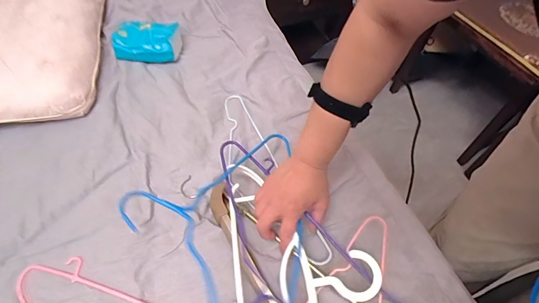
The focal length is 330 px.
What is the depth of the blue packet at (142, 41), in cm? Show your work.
Endpoints: (111, 40), (182, 43)
Physical span: about 16.3 cm
Span in pixels = sqrt((182 - 111)^2 + (43 - 40)^2) = 71 px
Depth = focal length * physical span / span in pixels = 330 * 16.3 / 71 = 75.8 cm
